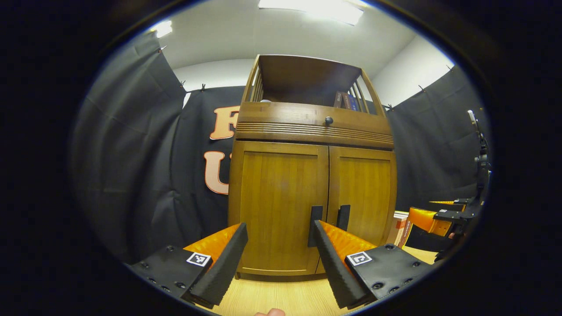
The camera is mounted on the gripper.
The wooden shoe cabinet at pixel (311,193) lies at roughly 0.382 m from the camera.
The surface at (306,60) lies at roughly 0.549 m from the camera.
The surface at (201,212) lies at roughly 0.870 m from the camera.
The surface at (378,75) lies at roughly 1.323 m from the camera.
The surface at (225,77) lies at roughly 1.130 m from the camera.
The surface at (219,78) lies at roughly 1.124 m from the camera.
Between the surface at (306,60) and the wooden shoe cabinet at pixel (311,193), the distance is 0.726 m.
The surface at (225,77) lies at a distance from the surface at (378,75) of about 2.092 m.
